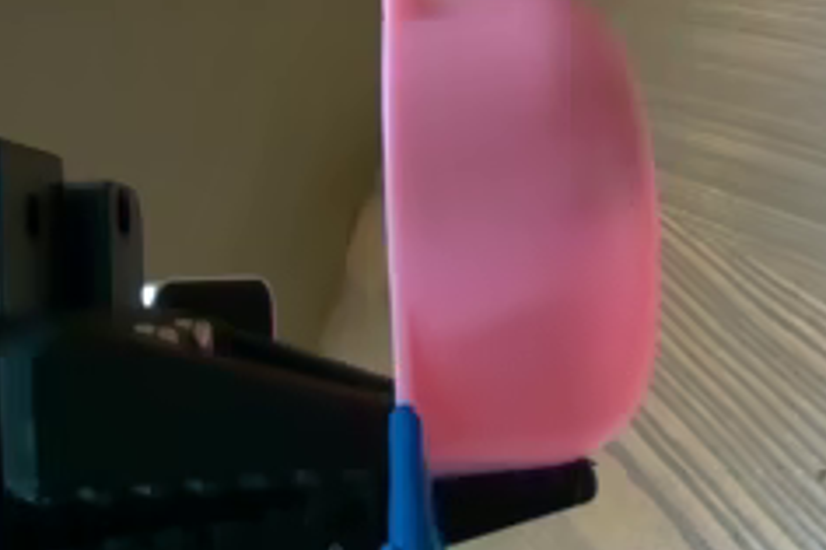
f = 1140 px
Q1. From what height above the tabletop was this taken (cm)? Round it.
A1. The camera is at 32 centimeters.

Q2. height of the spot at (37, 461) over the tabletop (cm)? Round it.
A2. Its height is 30 centimeters.

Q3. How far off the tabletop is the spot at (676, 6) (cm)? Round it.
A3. It's 0 centimeters up.

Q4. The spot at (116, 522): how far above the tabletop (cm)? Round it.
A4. Its height is 28 centimeters.

